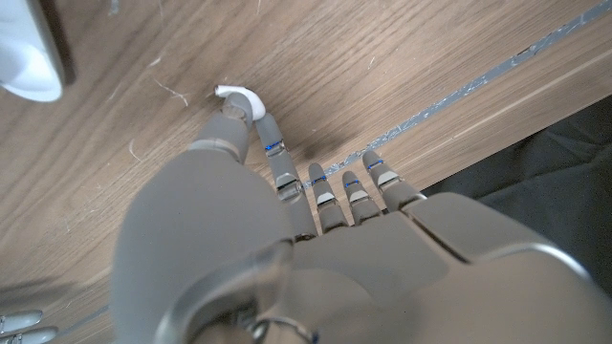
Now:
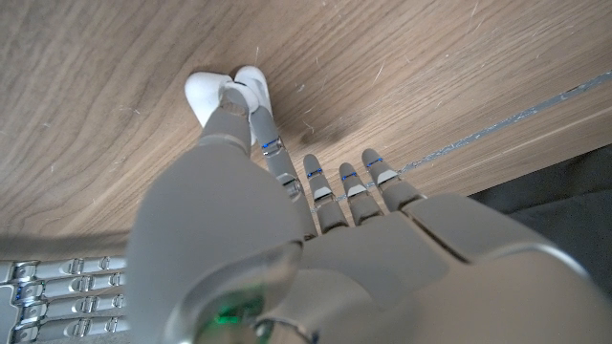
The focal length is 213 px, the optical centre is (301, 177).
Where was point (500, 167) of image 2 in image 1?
[453, 155]
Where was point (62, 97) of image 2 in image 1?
out of view
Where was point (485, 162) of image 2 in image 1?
[437, 149]
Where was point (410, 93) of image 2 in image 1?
[326, 38]
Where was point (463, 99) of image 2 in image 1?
[402, 57]
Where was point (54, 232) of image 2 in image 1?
out of view
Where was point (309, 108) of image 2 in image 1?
[153, 56]
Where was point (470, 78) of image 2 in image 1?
[408, 20]
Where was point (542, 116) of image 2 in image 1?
[492, 88]
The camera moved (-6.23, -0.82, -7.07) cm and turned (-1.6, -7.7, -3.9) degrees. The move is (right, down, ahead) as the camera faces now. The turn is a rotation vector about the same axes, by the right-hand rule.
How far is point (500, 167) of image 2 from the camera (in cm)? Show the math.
Same point in image 1: (453, 155)
Lens distortion: small
Corrected for the turn = (453, 155) rotated by (1.6, 7.7, 3.9) degrees = (503, 159)
Shift in y = 159 - 167 = -8 px, too small to triangulate
Depth: about 38.5 cm
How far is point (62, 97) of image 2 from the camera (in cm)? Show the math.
Same point in image 1: out of view, so can't triangulate
Depth: about 13.7 cm
